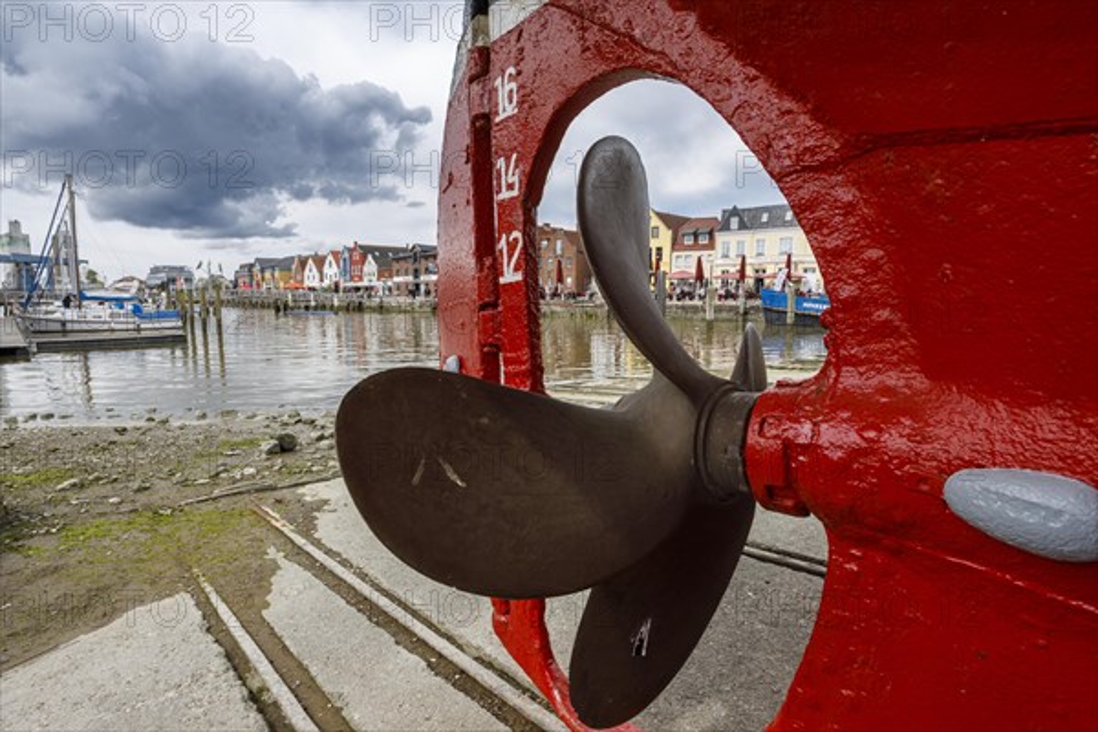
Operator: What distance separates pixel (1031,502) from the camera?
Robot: 1.25 m
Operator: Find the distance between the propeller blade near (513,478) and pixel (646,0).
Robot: 0.94 m
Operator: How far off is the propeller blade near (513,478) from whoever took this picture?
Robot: 1.44 m
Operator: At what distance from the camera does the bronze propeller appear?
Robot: 1.47 m
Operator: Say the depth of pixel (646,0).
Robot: 1.44 m
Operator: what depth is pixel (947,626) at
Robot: 1.31 m
